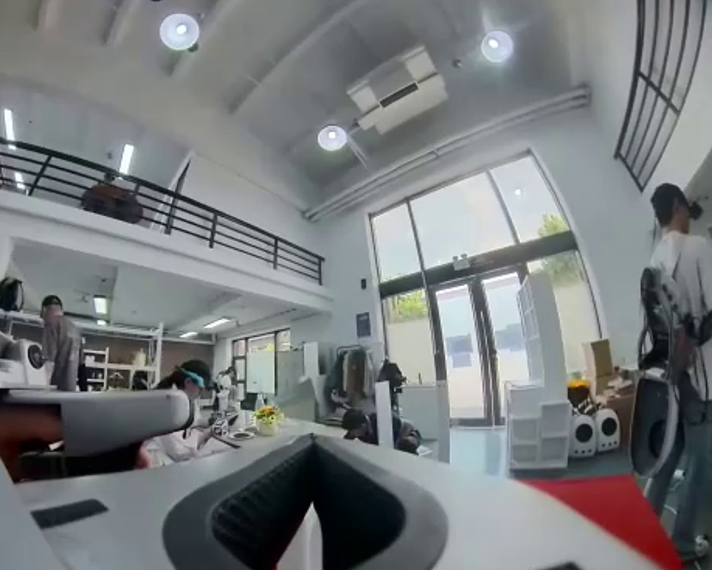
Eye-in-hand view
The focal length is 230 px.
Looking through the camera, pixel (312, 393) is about 3.27 meters away.
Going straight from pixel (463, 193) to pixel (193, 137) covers 4.36 meters.
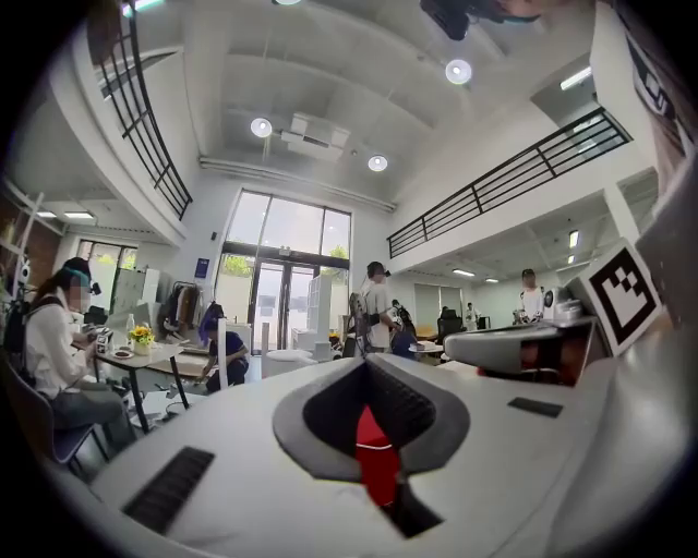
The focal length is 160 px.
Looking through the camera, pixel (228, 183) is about 2.96 meters away.
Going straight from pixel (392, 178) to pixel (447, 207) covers 2.25 meters.
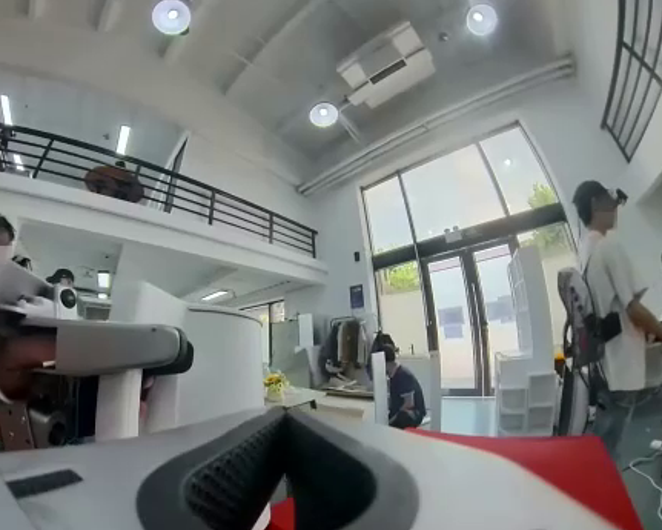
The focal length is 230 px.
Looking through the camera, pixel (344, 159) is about 4.31 meters away.
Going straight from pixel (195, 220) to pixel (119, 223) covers 0.92 meters.
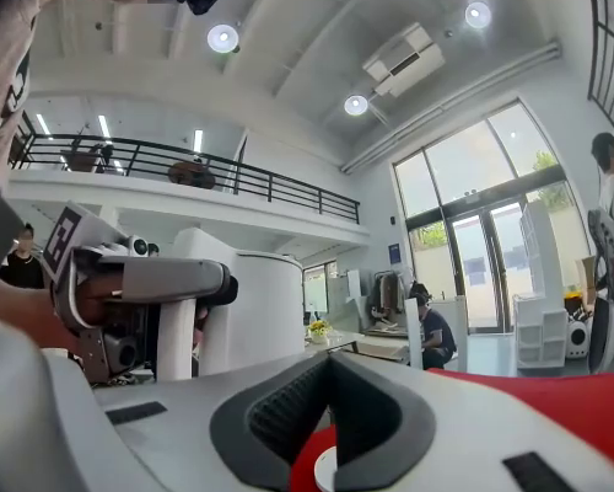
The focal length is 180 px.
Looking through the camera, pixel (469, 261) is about 2.46 meters away.
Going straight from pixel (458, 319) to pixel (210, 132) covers 5.38 meters.
